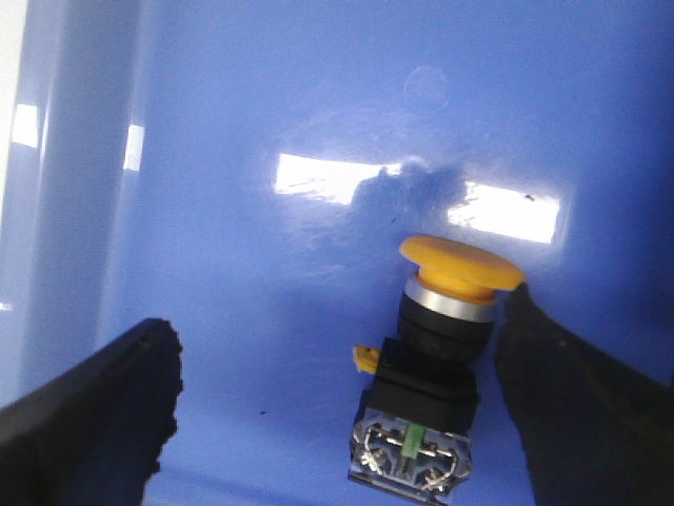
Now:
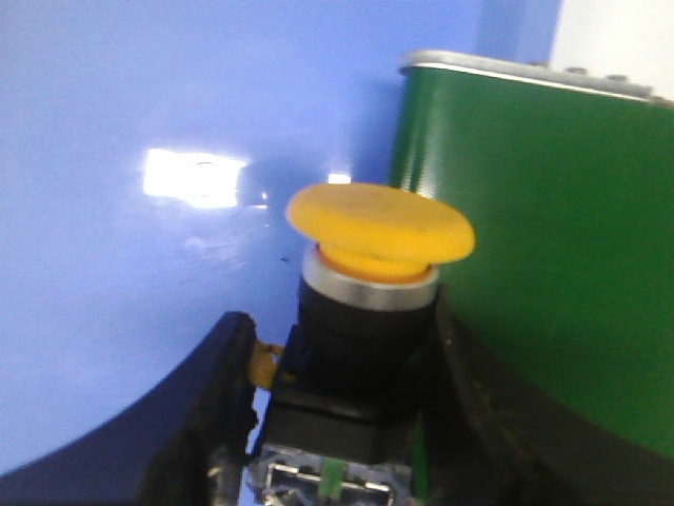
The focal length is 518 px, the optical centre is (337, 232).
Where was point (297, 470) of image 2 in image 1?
moved
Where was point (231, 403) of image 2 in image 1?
on the gripper
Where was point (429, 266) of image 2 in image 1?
moved
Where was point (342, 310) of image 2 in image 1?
moved
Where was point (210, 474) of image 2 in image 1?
on the gripper
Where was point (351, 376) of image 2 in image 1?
moved
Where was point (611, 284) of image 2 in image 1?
out of view
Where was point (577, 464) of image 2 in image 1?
on the gripper
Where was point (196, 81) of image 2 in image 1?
out of view
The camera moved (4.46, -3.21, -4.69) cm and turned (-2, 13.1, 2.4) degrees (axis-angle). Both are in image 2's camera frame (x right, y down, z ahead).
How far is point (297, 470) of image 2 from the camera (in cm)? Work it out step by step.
Match in image 1: it moved, so can't triangulate
Depth ≈ 11.5 cm
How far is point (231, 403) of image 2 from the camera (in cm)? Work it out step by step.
Match in image 1: it moves with the camera, so can't triangulate
Depth ≈ 10.2 cm
